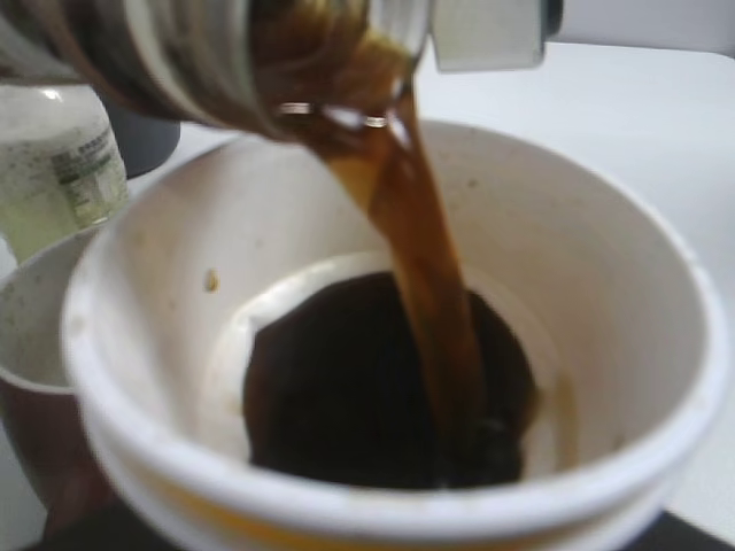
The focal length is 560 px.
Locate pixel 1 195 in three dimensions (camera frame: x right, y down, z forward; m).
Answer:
(-0.141, -0.023, 0.220)

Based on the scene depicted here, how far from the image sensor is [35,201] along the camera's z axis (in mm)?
223

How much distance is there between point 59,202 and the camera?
0.226 metres

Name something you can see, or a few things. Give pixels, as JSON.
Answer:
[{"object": "dark pool", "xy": [346, 392]}, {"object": "cup", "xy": [643, 288]}, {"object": "stream", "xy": [425, 264]}]

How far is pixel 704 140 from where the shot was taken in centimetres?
39.9

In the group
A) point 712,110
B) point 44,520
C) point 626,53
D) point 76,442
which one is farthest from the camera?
point 626,53

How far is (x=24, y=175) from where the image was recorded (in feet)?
0.709

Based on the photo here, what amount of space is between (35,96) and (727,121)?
1.460ft

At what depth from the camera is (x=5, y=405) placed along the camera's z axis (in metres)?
0.149

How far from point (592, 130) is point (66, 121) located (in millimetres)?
342

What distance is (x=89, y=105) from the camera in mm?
229

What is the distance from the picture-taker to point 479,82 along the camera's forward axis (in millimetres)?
493

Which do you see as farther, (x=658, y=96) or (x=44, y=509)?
(x=658, y=96)

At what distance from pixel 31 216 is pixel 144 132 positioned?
0.481ft

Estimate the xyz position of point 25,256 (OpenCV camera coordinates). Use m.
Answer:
(-0.142, 0.000, 0.237)

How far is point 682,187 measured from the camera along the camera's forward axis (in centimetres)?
35.0

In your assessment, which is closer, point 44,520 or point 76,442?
point 76,442
